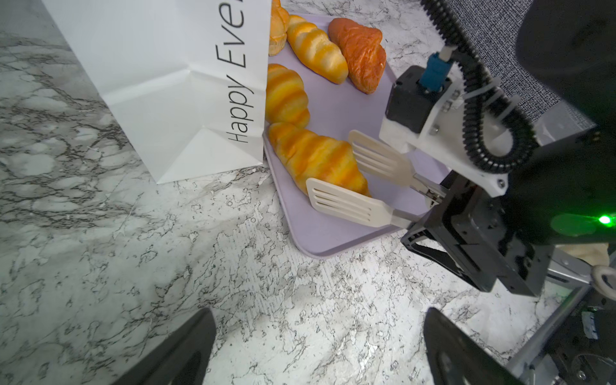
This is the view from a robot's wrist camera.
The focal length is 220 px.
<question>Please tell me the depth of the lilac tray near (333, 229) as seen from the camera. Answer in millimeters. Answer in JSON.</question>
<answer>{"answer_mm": 256}</answer>
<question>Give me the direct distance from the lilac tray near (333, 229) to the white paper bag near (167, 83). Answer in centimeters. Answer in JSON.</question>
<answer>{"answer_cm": 19.6}</answer>
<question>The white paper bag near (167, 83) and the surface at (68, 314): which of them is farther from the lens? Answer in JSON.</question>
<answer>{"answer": "surface at (68, 314)"}</answer>
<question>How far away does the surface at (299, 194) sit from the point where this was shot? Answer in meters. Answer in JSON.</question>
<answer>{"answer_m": 0.260}</answer>
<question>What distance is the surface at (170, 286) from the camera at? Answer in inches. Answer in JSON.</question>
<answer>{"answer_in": 7.6}</answer>
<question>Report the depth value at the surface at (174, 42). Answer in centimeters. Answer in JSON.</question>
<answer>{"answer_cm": 12.5}</answer>
